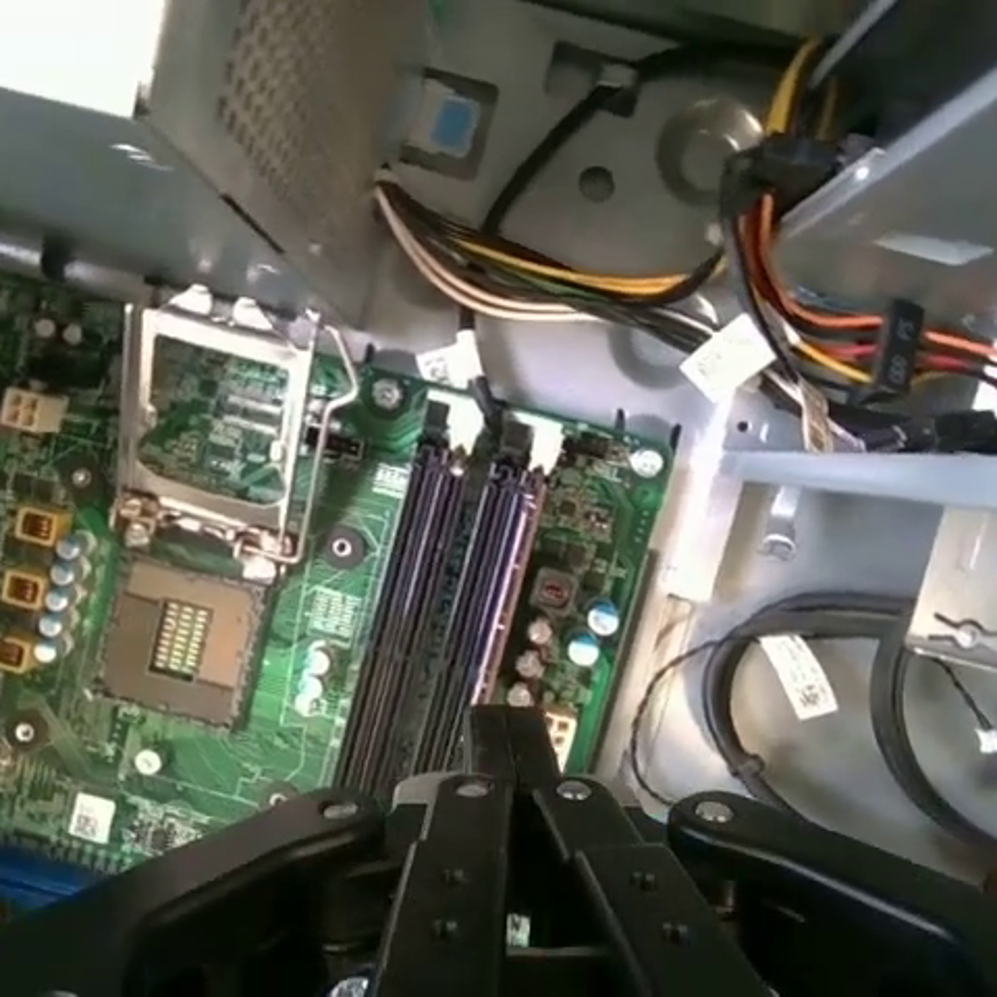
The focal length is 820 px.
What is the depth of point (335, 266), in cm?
18.3
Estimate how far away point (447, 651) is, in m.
0.221
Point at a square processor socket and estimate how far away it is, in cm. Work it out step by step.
Location: (181, 642)
Endpoints: (111, 627), (253, 659)
Apparent span = √((253 - 111)² + (659 - 627)²) = 146 px
Actual span ≈ 4.1 cm
Distance from the camera = focal length · actual span / apparent span = 820 · 4.1 / 146 = 23.0 cm
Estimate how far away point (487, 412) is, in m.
0.213
